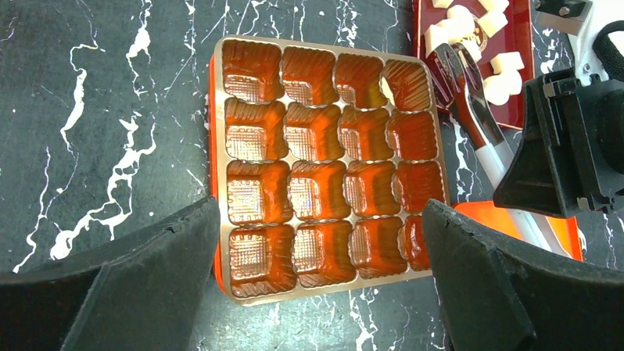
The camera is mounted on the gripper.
As viewed by the camera, the dark red tray at (512,40) sits, relative to the gripper fingers, on the right.
The orange compartmented box at (328,165) lies, in relation to the dark red tray at (512,40), on the left side of it in the image.
Sliding the dark red tray at (512,40) over to the orange compartmented box at (328,165) would move it in the image in this vertical direction: down.
Camera depth of the orange compartmented box at (328,165) relative to the dark red tray at (512,40): closer.
